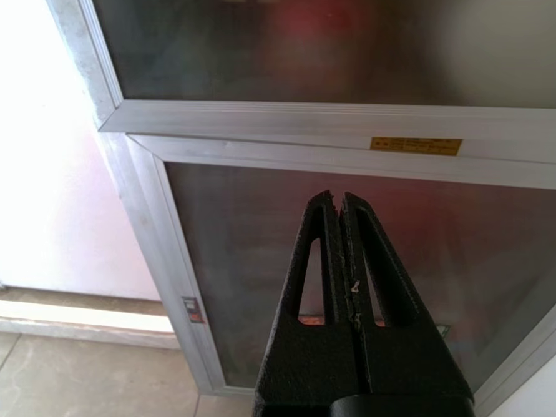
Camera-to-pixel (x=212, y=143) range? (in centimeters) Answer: 44.2 cm.
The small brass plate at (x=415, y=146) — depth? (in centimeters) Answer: 40.0 cm.
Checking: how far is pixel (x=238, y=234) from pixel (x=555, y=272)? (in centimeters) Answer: 42.4 cm.
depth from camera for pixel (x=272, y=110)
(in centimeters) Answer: 40.1 cm.
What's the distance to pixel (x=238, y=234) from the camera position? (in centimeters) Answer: 54.4 cm.
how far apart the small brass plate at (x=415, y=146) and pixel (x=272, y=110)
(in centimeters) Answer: 14.7 cm.
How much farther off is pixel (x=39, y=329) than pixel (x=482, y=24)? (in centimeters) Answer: 93.4 cm.
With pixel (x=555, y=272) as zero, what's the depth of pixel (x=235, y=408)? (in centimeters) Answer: 58.3 cm.
